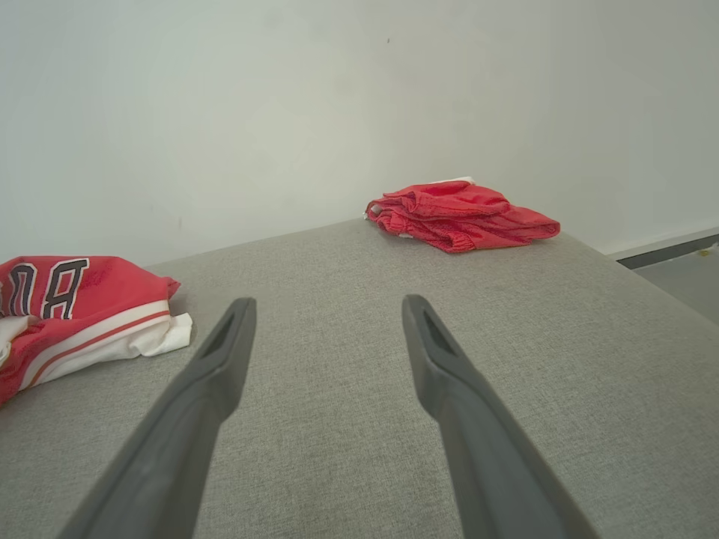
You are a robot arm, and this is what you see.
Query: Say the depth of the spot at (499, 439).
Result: 6.5 cm from the camera.
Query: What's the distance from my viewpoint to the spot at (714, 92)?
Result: Around 72.1 cm.
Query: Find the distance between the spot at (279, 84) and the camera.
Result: I'd estimate 55.5 cm.
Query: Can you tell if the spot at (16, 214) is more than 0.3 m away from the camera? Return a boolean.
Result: true
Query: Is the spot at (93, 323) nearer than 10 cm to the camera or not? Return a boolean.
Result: false
